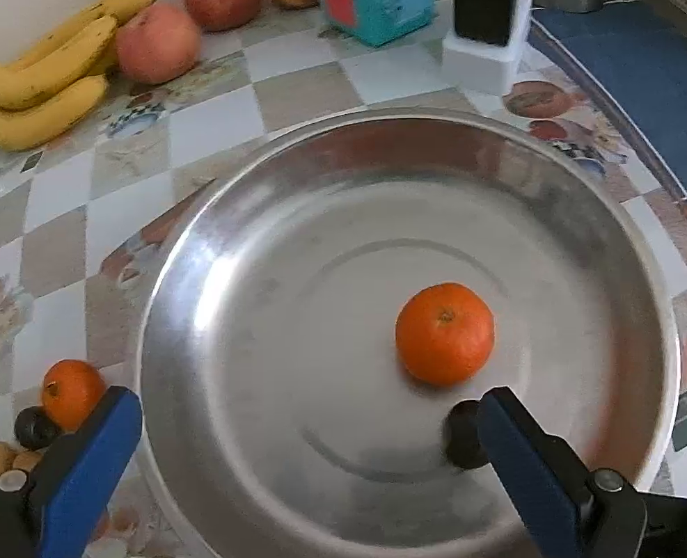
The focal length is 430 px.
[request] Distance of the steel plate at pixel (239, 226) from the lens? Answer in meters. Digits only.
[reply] 0.209
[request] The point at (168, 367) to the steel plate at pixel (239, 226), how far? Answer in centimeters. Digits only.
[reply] 7.9
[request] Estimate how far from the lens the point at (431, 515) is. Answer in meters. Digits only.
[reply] 0.152
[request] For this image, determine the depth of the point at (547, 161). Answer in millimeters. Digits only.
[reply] 185
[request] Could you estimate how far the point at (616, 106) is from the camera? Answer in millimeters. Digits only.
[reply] 237
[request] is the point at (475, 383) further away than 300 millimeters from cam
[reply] no
